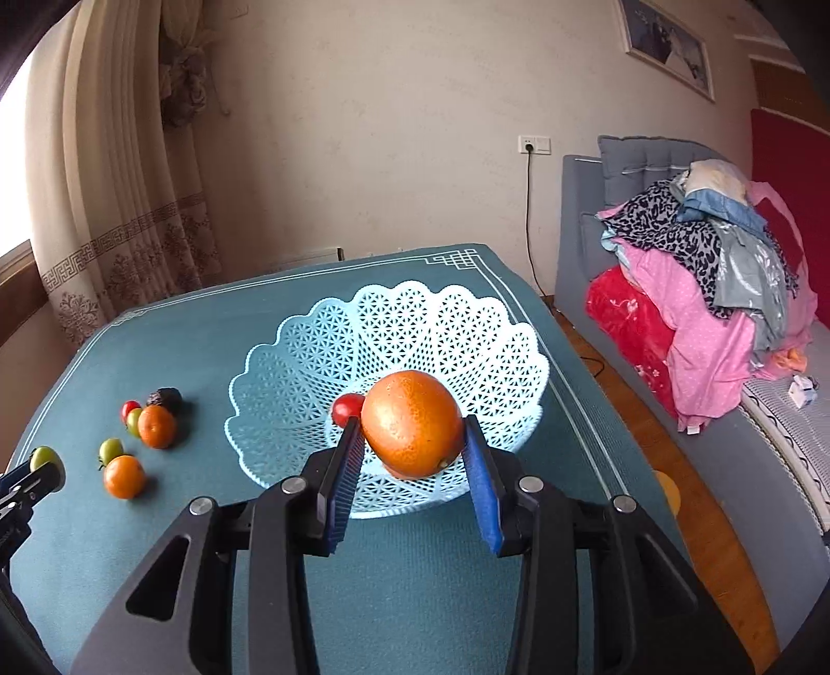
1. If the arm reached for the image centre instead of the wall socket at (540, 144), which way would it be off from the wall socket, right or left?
Left.
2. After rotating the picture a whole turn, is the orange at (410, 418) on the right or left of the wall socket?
Left.
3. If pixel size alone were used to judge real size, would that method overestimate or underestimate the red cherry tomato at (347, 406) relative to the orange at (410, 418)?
Underestimate.
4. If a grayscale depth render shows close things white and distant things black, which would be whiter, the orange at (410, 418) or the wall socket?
The orange.
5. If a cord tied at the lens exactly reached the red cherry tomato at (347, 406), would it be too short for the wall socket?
Yes.
